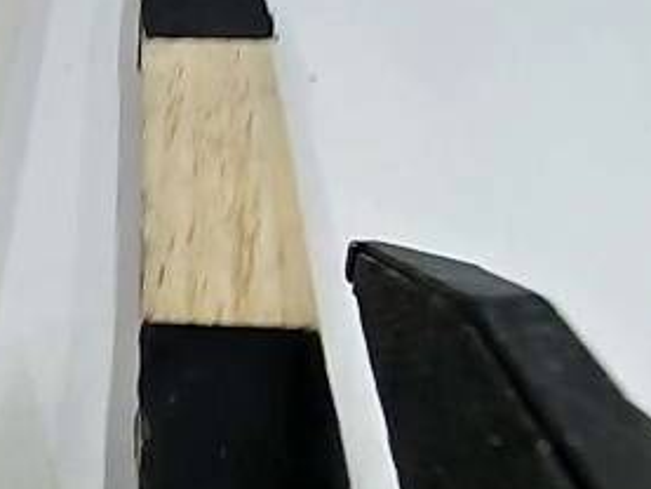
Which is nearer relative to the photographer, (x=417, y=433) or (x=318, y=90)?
(x=417, y=433)

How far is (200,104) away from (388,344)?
5.5cm

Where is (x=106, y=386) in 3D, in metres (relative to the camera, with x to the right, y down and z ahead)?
(-0.032, 0.021, 0.103)

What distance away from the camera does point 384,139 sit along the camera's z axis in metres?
0.15

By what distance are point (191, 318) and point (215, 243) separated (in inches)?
0.53

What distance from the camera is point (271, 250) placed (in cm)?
11.0

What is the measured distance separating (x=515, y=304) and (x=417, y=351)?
0.01 meters

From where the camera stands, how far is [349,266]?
0.343 ft

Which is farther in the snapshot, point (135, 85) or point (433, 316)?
point (135, 85)

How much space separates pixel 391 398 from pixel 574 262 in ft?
0.19

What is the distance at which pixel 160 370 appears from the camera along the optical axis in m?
0.10

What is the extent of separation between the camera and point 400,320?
0.304ft

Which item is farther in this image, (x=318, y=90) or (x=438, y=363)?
(x=318, y=90)

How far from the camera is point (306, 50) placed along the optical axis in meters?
0.16

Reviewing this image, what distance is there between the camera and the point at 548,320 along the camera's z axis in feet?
0.25

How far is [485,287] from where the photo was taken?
8.3 cm

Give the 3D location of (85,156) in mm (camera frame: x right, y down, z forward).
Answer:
(-44, -17, 127)

